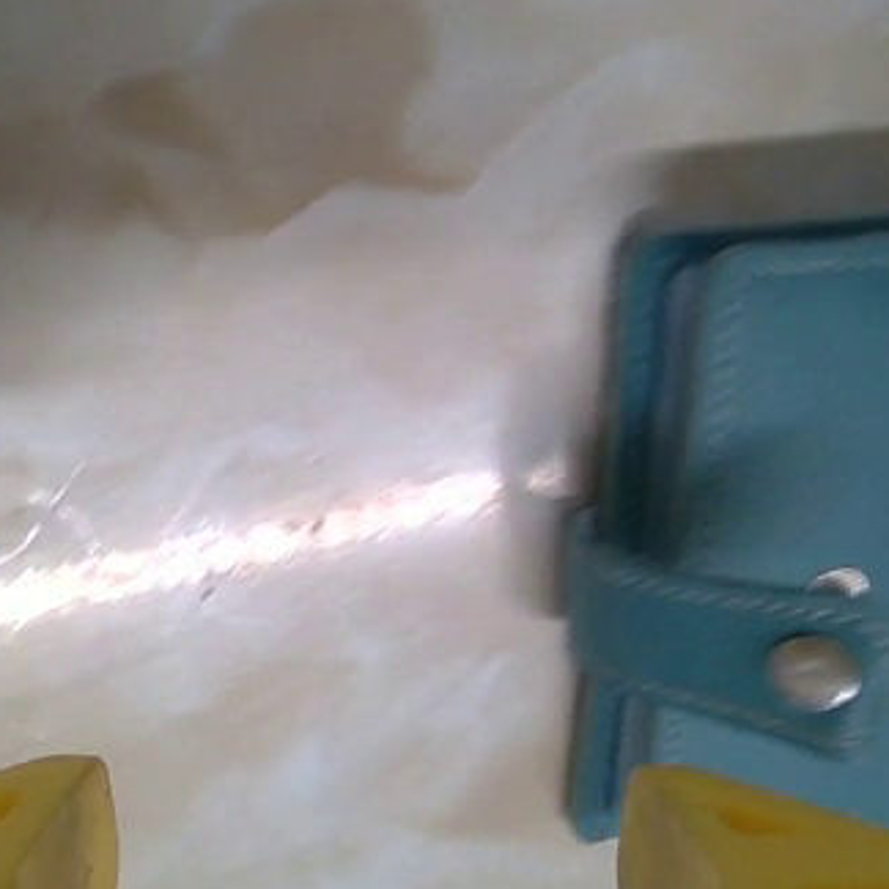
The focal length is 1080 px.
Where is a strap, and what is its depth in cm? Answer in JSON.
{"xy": [673, 637], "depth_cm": 14.2}
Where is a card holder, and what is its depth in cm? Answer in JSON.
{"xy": [851, 404], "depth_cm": 14.6}
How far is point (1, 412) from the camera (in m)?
0.129
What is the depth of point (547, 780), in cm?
18.0
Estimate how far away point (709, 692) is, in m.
0.139
